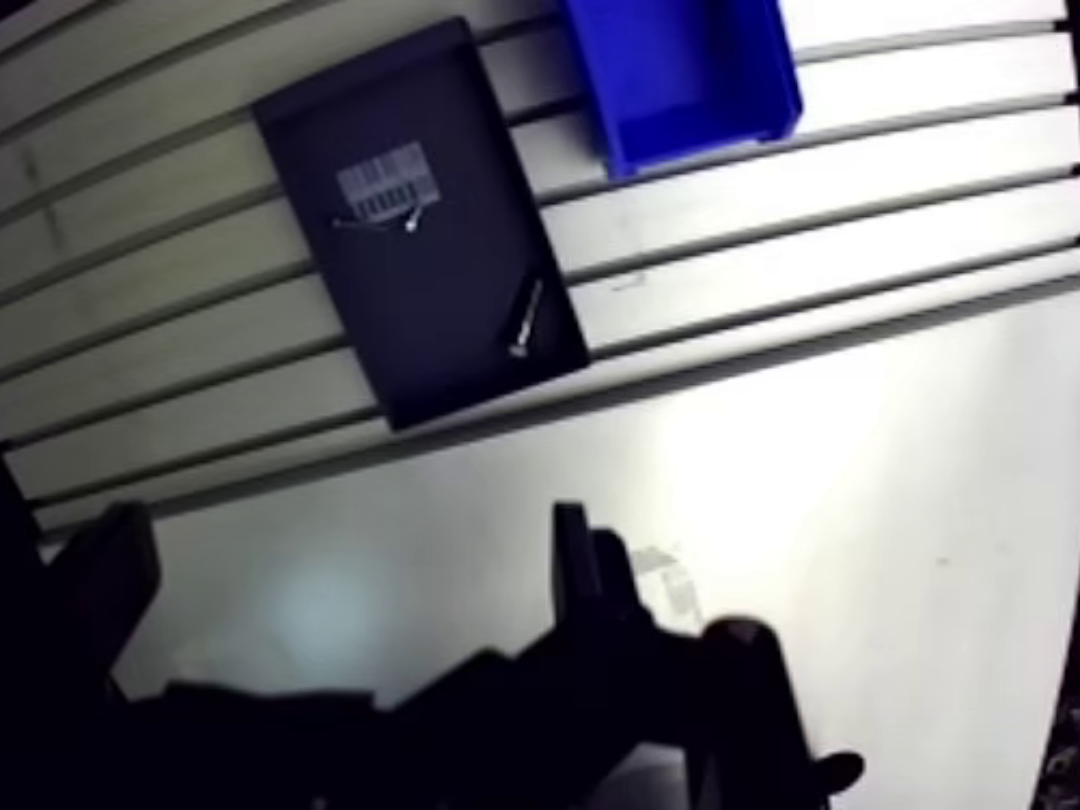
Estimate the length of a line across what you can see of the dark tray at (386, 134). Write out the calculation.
Actual span: about 12.7 cm
Opposite edges: (321, 271), (529, 187)
Span in the image = sqrt((529 - 321)^2 + (271 - 187)^2) = 224 px
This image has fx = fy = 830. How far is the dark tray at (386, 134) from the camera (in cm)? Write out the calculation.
Depth = focal length * actual span / span in the image = 830 * 12.7 / 224 = 47.1 cm
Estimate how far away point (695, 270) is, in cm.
47.7
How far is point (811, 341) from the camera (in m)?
0.493
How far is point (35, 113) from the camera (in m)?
0.434
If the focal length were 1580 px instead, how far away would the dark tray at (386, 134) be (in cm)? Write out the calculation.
Depth = focal length * actual span / span in the image = 1580 * 12.7 / 224 = 89.6 cm
